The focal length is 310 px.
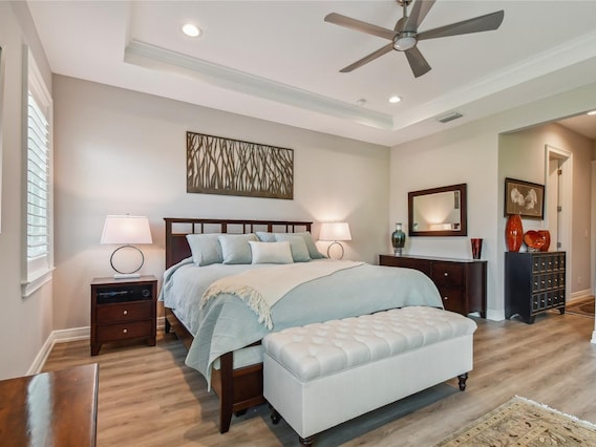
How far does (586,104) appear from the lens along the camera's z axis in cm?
327

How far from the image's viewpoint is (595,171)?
18.2 ft

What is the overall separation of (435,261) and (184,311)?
3353mm

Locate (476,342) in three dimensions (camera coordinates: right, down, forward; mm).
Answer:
(1856, 1235, 3144)

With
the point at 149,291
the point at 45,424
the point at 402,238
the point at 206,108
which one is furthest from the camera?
the point at 402,238

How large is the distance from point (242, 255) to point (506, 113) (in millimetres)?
3813

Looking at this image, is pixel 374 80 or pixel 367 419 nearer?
pixel 367 419

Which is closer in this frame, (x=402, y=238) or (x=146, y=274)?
(x=146, y=274)

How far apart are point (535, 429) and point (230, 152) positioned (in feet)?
12.9

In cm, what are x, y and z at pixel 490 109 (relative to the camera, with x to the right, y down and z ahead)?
(251, -148, 394)

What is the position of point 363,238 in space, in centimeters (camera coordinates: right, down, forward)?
(116, 27, 541)

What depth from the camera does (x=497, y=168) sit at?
404 centimetres

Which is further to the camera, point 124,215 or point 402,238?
point 402,238

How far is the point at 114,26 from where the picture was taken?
251 cm

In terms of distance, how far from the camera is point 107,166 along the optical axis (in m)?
3.48

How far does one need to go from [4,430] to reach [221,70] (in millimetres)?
3373

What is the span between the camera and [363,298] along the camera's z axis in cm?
236

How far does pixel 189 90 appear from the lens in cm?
353

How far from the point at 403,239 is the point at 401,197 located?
2.82ft

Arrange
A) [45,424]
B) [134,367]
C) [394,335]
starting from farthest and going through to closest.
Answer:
[134,367]
[394,335]
[45,424]

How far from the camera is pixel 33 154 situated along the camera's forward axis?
247cm

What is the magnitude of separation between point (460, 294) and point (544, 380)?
166 cm

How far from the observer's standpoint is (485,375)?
2405mm
